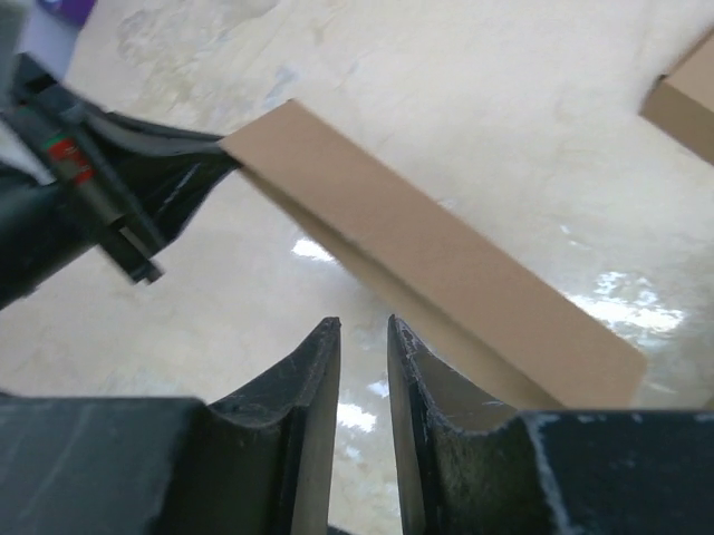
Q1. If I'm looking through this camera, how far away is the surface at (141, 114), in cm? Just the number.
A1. 56.4

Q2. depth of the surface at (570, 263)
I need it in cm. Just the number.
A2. 39.3

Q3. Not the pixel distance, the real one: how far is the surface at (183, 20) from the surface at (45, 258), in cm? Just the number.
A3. 50.3

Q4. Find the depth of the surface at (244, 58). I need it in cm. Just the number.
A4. 52.9

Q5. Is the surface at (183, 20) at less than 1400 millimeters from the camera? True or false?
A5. true

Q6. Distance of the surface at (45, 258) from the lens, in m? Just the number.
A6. 0.194

